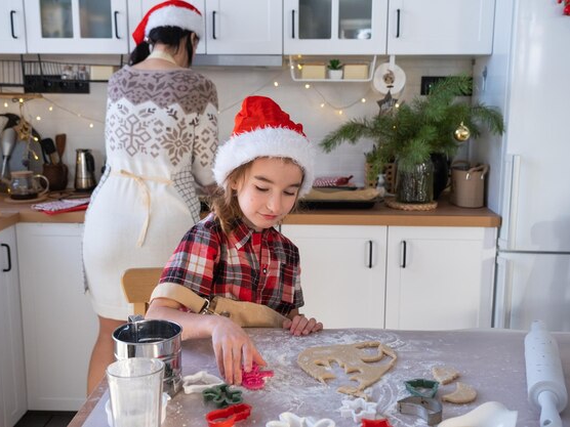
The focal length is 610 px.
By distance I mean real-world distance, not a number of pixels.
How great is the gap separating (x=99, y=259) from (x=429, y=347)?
1220mm

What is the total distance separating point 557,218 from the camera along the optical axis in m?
2.33

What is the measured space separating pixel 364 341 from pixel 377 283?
1.30m

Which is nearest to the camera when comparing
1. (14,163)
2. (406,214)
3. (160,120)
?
(160,120)

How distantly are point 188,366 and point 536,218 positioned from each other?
1.72 m

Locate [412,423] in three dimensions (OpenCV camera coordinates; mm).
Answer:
(183, 302, 875)

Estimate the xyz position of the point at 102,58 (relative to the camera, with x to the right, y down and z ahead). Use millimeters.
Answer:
(-856, -724, 2866)

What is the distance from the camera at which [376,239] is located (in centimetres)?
242

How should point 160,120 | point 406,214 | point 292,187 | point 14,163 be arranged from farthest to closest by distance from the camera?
point 14,163
point 406,214
point 160,120
point 292,187

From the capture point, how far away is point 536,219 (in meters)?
2.33

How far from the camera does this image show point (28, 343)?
247 centimetres

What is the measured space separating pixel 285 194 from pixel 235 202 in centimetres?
15

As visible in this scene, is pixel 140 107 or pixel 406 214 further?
pixel 406 214

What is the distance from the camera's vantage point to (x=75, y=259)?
240 cm

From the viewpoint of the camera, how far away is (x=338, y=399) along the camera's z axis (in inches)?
37.1

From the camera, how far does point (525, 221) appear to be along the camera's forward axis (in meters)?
2.33

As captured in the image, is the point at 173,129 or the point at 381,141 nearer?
the point at 173,129

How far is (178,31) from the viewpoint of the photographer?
2062mm

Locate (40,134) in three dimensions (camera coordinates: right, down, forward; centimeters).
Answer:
(-117, -38, 294)

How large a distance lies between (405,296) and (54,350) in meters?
1.43

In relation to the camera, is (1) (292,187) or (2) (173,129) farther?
(2) (173,129)

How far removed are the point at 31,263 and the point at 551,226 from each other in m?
2.02

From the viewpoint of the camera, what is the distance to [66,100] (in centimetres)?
292
